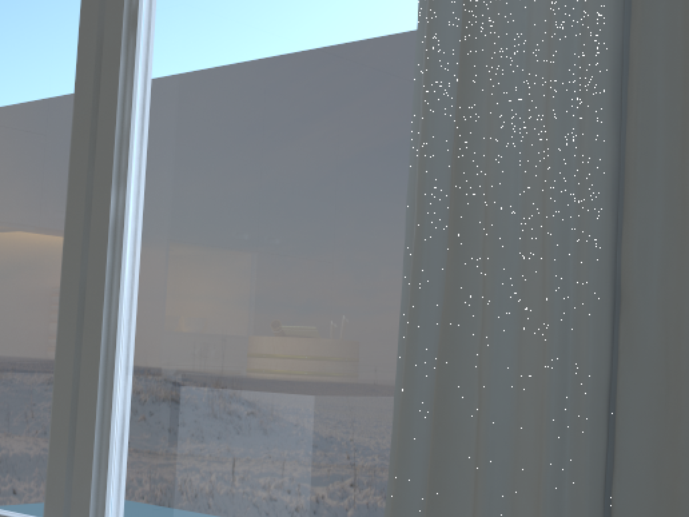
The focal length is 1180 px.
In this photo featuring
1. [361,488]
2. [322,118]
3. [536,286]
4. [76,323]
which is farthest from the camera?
[76,323]

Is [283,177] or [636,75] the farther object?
[283,177]

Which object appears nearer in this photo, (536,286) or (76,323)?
(536,286)

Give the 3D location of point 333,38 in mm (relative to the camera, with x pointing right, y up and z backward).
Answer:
(-21, 413, -2199)

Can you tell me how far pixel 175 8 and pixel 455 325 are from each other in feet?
3.70

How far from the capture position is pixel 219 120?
2.38 m

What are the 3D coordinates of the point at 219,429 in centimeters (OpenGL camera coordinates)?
(-24, -33, -229)

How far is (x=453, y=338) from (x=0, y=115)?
1605 mm

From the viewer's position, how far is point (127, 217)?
2.52 metres

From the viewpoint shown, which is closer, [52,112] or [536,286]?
[536,286]

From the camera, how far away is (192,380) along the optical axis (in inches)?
92.7

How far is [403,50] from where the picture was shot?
82.2 inches

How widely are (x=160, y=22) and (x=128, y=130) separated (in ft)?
0.80

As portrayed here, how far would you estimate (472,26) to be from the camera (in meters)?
1.77

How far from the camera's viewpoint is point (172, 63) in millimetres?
2486

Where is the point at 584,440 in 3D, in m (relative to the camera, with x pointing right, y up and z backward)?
(0.31, -0.24, -1.56)

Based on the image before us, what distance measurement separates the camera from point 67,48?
8.97 ft

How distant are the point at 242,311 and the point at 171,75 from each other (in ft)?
1.83

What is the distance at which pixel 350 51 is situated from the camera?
85.3 inches

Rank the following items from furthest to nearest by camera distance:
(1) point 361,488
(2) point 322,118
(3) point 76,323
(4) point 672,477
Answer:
(3) point 76,323 > (2) point 322,118 > (1) point 361,488 > (4) point 672,477

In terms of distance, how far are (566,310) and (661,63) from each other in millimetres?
355

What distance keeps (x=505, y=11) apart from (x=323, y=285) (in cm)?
65

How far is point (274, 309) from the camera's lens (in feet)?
7.32
